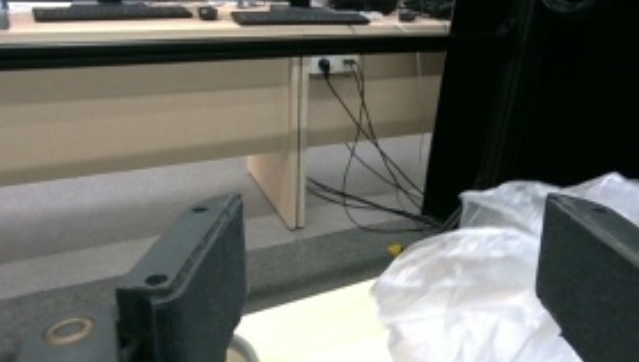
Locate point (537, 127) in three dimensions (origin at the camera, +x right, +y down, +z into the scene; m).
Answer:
(0.637, -0.157, 1.415)

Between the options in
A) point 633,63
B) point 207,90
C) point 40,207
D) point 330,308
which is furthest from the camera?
point 40,207

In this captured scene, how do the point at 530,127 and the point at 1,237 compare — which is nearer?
the point at 530,127

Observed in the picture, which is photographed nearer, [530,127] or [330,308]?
[330,308]

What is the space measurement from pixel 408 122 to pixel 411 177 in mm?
234

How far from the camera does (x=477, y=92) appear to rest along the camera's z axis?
142.8 cm

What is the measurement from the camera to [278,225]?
6.461 feet

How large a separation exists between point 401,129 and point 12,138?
124.9 cm

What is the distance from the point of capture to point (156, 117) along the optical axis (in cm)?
153.2

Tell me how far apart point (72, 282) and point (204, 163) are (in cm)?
96.4

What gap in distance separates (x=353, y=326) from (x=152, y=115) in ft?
3.95

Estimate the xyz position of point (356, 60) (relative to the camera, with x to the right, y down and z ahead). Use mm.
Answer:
(127, -405, 1685)

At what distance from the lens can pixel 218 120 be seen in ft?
5.32

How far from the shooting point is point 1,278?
1.62m

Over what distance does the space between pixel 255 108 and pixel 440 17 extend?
816 millimetres

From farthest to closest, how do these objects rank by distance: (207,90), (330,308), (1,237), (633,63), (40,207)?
(40,207), (1,237), (207,90), (633,63), (330,308)

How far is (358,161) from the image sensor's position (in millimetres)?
2170

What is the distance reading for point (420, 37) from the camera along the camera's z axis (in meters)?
1.23

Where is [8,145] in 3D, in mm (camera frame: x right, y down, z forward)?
(-837, -95, 1395)

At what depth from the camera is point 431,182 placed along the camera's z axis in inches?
62.64

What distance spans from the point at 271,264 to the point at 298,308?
1.23 meters

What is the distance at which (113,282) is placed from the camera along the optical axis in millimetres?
1614
